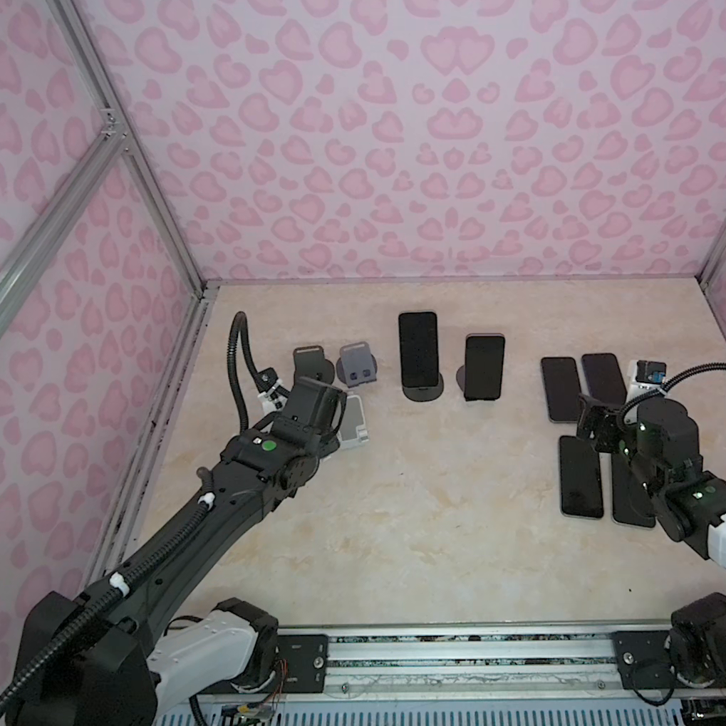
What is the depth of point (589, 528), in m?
0.879
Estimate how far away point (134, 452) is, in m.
1.004
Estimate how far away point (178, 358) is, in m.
1.139
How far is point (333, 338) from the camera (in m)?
1.129
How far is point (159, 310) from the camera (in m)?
1.121
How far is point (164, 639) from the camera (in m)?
0.535
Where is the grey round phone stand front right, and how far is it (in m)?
(356, 365), 1.028 m
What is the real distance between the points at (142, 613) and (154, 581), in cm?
2.7
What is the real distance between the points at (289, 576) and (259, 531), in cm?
9.1
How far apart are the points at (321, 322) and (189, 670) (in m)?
0.723
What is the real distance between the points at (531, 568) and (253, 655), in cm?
42.0
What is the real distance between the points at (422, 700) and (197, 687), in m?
0.316
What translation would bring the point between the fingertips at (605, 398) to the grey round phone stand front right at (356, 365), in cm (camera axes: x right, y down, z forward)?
-42.1, -4.0, 17.5
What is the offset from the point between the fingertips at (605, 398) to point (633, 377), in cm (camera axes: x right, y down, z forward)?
0.3, -4.3, -10.4
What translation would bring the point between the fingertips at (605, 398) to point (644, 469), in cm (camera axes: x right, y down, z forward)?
-1.1, 6.6, -17.6
